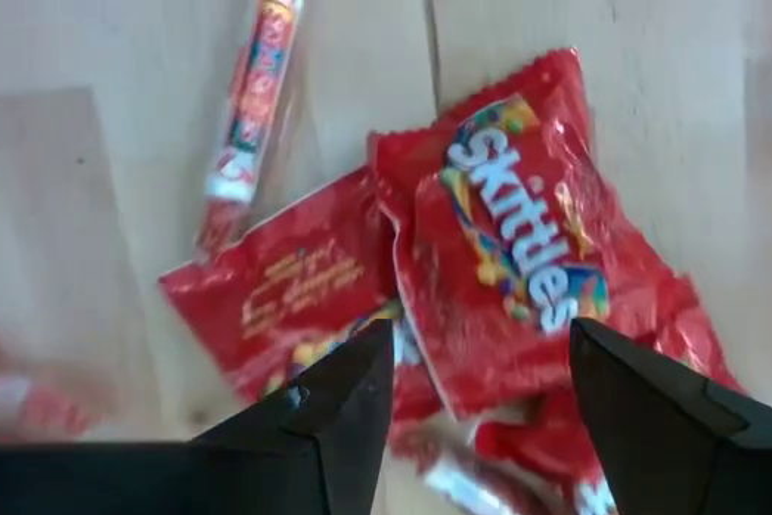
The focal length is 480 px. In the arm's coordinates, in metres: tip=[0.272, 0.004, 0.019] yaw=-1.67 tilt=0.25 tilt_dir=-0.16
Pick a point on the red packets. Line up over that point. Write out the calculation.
Red packets: at (498, 309)
Spot straight below the gripper: (489, 329)
Error right in the image ≈ 0.002 m
Error up in the image ≈ 0.005 m
Image right, in the arm's axes = (cos(yaw), sin(yaw)) = (cos(-1.67), sin(-1.67)) = (-0.099, -0.995)
Image up, in the arm's axes = (-sin(yaw), cos(yaw)) = (0.995, -0.099)
Move = error right · image right + error up · image up = 0.002 · (-0.099, -0.995) + 0.005 · (0.995, -0.099) = (0.005, -0.002) m
New position = tip + move = (0.272, 0.004) + (0.005, -0.002) = (0.277, 0.002) m
Distance to move = √(0.005² + (-0.002)²) = 0.005 m
Lined up already (within 0.02 m)? 0.005 < 0.02, so yes
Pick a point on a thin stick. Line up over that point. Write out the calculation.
Thin stick: at (245, 102)
Spot straight below the gripper: (489, 329)
Error right in the image ≈ -0.062 m
Error up in the image ≈ 0.058 m
Image right, in the arm's axes = (cos(yaw), sin(yaw)) = (cos(-1.67), sin(-1.67)) = (-0.099, -0.995)
Image up, in the arm's axes = (-sin(yaw), cos(yaw)) = (0.995, -0.099)
Move = error right · image right + error up · image up = -0.062 · (-0.099, -0.995) + 0.058 · (0.995, -0.099) = (0.064, 0.056) m
New position = tip + move = (0.272, 0.004) + (0.064, 0.056) = (0.336, 0.060) m
Distance to move = √(0.064² + 0.056²) = 0.085 m
Lined up already (within 0.02 m)? 0.085 ≥ 0.02, so no
